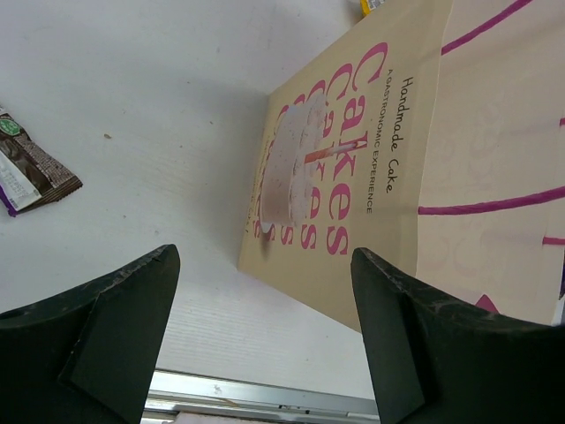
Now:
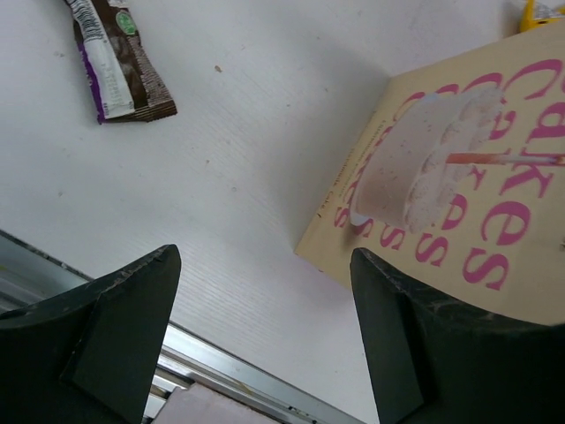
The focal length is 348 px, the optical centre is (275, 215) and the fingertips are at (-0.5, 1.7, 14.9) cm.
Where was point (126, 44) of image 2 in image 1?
[14, 144]
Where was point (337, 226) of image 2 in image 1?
[256, 237]
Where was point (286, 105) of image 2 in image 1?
[179, 147]
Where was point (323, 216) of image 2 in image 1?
[249, 231]
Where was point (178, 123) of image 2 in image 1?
[86, 192]
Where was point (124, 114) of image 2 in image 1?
[33, 201]
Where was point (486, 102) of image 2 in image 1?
[319, 107]
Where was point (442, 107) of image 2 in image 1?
[298, 116]
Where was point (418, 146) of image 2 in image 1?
[288, 153]
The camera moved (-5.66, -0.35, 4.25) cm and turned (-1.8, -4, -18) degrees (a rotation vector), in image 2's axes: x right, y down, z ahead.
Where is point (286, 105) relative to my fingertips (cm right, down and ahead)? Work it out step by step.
Match in image 1: (179, 147)
Lens distortion: small
Corrected for the turn = (179, 147) rotated by (1.8, 4, 18) degrees = (231, 114)
Disparity in x = 231 - 286 = -55 px
Pixels from centre = 231 - 275 = -44 px
Depth = (focal length * move right - pixels from centre * move ahead) / disparity = (348 * (-5.66) - (-44) * 4.25) / (-55) = (-1969.68 - (-187)) / (-55) = -1782.68 / (-55) = 32.4 cm
Right of the camera = (x - centre x) * depth / focal length = (286 - 275) * 32.4 / 348 = 1.0 cm
Down from the camera = (y - centre y) * depth / focal length = (105 - 215) * 32.4 / 348 = -10.2 cm
Offset = (right, down, depth) - fingertips = (1.0, -10.2, 32.4) - (-0.5, 1.7, 14.9) = (1.5, -11.9, 17.5) cm
Between the fingers? no
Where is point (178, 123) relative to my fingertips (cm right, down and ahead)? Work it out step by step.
Match in image 1: (86, 192)
Lens distortion: small
Corrected for the turn = (86, 192) rotated by (1.8, 4, 18) degrees = (132, 130)
Disparity in x = 132 - 178 = -46 px
Pixels from centre = 132 - 275 = -143 px
Depth = (focal length * move right - pixels from centre * move ahead) / disparity = (348 * (-5.66) - (-143) * 4.25) / (-46) = (-1969.68 - (-607.75)) / (-46) = -1361.93 / (-46) = 29.6 cm
Right of the camera = (x - centre x) * depth / focal length = (178 - 275) * 29.6 / 348 = -8.3 cm
Down from the camera = (y - centre y) * depth / focal length = (123 - 215) * 29.6 / 348 = -7.8 cm
Offset = (right, down, depth) - fingertips = (-8.3, -7.8, 29.6) - (-0.5, 1.7, 14.9) = (-7.8, -9.5, 14.7) cm
Between the fingers? no
